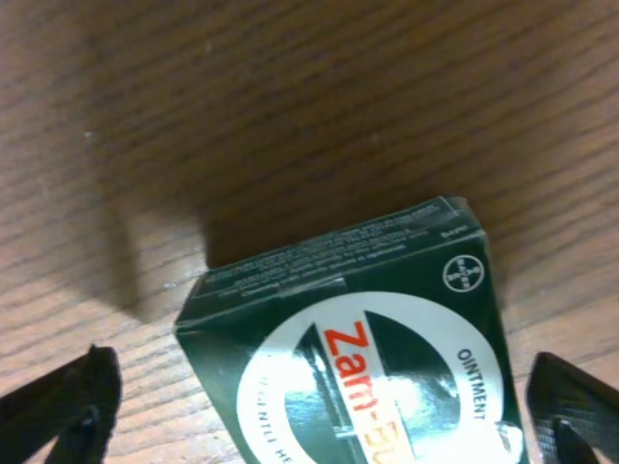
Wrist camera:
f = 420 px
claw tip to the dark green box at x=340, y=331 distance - 0.02 m.
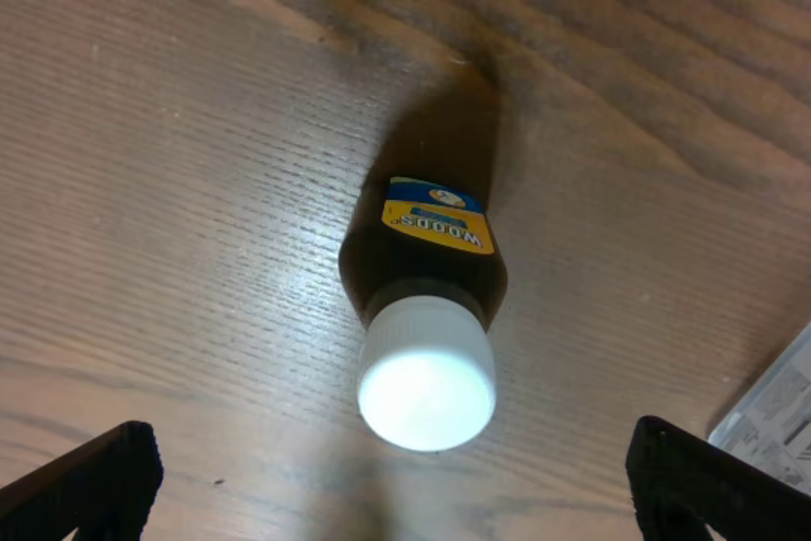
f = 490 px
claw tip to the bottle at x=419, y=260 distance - 0.05 m.
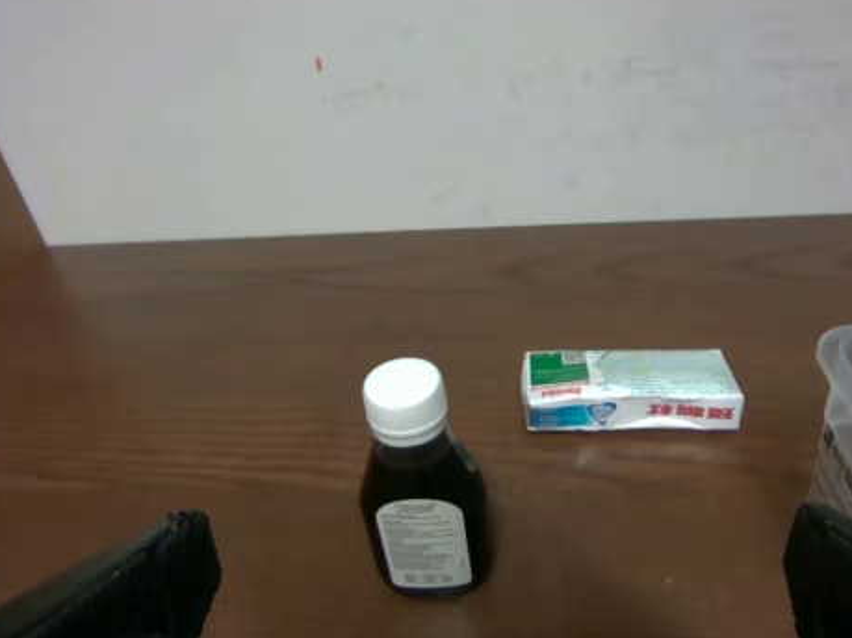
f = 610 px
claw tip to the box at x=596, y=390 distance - 0.25 m.
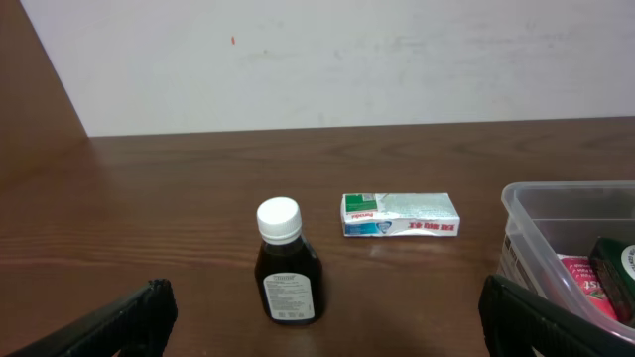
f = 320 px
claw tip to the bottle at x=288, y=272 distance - 0.14 m.
